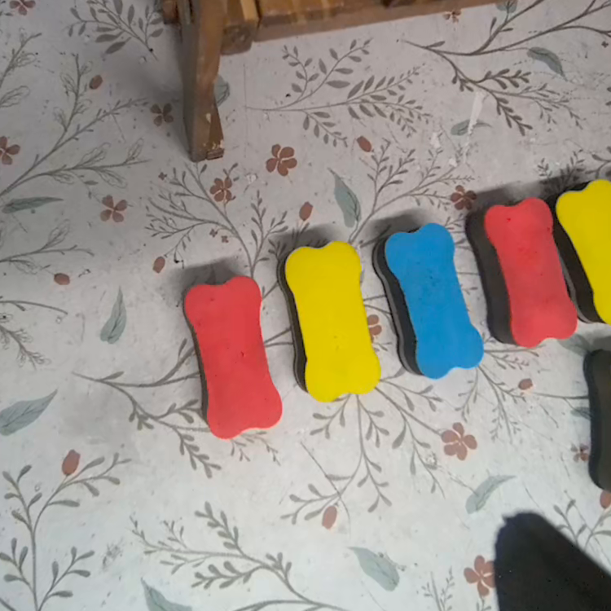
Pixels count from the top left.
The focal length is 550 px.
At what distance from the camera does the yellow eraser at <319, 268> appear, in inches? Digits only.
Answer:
10.7
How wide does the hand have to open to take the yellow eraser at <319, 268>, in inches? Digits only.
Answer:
1.4
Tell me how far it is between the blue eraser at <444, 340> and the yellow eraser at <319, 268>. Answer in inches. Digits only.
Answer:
2.8
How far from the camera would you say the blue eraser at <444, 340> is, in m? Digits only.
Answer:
0.274
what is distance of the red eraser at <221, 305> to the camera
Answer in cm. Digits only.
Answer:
26.4
